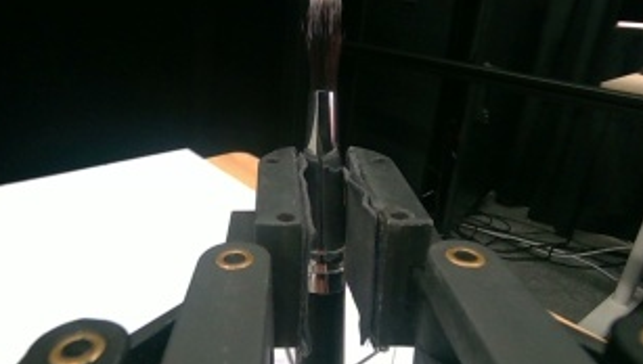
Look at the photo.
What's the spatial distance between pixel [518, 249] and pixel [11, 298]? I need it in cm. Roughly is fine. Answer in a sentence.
As the crow flies, pixel [518, 249] to pixel [11, 298] is 182cm.
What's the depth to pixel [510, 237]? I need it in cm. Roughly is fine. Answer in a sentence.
Pixel [510, 237] appears at a camera distance of 192cm.
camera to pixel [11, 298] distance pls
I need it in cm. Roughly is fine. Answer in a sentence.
From where the picture was taken, pixel [11, 298] is about 35cm away.
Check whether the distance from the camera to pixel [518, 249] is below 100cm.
No.
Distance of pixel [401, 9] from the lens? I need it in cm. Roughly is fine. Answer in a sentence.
Pixel [401, 9] lies at roughly 155cm from the camera.
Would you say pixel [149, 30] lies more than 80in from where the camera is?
No.
